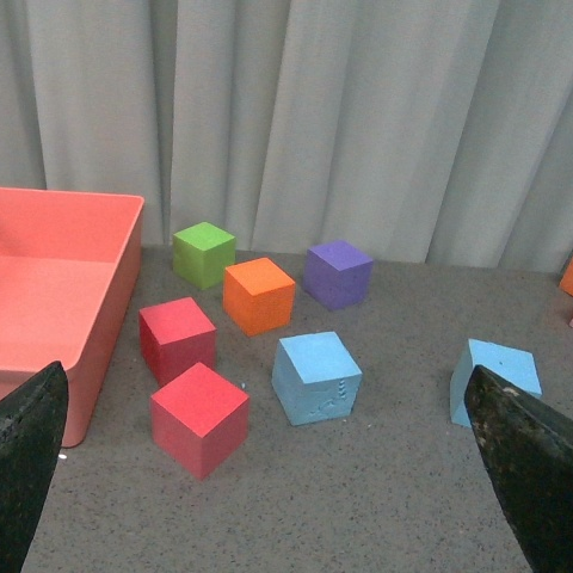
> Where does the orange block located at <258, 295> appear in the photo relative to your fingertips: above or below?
Above.
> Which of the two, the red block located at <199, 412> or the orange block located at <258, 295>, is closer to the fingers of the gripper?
The red block.
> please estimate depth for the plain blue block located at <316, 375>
About 42.3 centimeters.
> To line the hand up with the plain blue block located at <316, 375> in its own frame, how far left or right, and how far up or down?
Right by 7.7 centimeters; down by 20.7 centimeters.
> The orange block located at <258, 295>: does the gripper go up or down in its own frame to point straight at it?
Down.
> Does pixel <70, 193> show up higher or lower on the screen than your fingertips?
Higher.
